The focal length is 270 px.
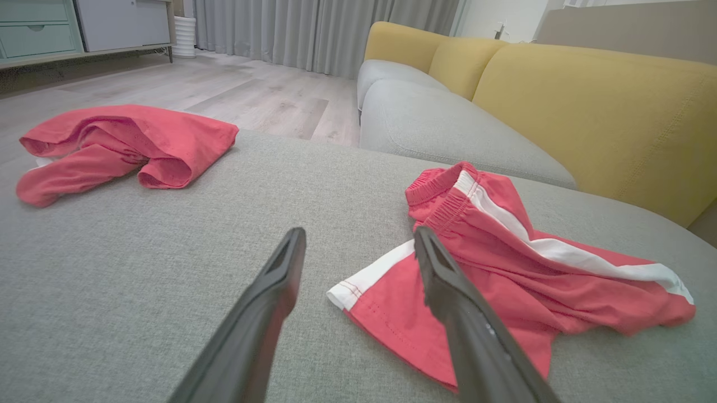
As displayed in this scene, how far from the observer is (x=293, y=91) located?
2361 millimetres

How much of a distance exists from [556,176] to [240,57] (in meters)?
3.80

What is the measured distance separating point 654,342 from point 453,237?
0.712 feet

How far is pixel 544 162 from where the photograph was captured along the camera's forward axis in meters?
0.74

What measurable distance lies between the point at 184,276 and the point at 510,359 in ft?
0.72

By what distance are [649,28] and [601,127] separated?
0.63 meters

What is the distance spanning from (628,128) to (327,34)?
3477 mm

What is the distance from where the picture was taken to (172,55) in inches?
104.74

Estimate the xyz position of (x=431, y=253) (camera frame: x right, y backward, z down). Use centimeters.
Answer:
(2.4, -8.9, 1.3)

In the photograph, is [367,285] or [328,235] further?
[328,235]

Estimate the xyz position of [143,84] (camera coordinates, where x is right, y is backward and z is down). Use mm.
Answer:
(-1460, -1783, -875)

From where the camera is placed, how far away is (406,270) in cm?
22.6

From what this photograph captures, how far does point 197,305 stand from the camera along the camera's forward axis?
0.19 metres

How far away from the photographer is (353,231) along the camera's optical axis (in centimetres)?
27.2

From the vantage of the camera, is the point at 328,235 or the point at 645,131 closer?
the point at 328,235

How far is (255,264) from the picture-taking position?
22.1 cm

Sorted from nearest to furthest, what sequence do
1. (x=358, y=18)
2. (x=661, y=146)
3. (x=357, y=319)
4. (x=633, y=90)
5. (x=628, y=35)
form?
(x=357, y=319) → (x=661, y=146) → (x=633, y=90) → (x=628, y=35) → (x=358, y=18)

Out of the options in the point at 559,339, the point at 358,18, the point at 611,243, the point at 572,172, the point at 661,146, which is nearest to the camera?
the point at 559,339

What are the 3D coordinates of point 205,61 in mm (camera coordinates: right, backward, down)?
(-1610, -2796, -1597)

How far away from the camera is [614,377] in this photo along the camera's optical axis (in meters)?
0.20

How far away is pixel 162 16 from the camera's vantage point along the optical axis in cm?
219.3

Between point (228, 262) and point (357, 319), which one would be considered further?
point (228, 262)

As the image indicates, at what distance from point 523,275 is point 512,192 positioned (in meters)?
0.07
